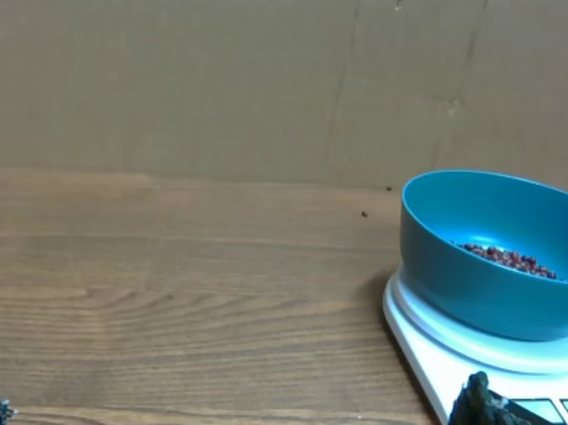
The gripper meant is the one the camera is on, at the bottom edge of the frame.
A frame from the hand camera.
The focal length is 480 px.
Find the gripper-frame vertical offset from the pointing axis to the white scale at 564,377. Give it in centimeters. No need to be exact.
The TCP, moving up or down in the gripper's frame to center on the white scale at 564,377, needs to go 15 cm down.

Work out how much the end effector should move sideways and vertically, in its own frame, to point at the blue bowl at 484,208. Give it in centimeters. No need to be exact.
The in-plane displacement from the gripper axis to the blue bowl at 484,208 amounts to 22 cm right and 9 cm down.

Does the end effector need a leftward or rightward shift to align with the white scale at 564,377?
The white scale at 564,377 is positioned to the gripper's right.

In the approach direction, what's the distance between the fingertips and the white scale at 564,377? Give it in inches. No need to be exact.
The forward distance from the fingertips along the approach axis to the white scale at 564,377 is 7 in.

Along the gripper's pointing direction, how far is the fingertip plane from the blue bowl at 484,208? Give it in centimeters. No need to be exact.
The blue bowl at 484,208 lies ahead of the gripper tips, along the gripper axis, by 32 cm.

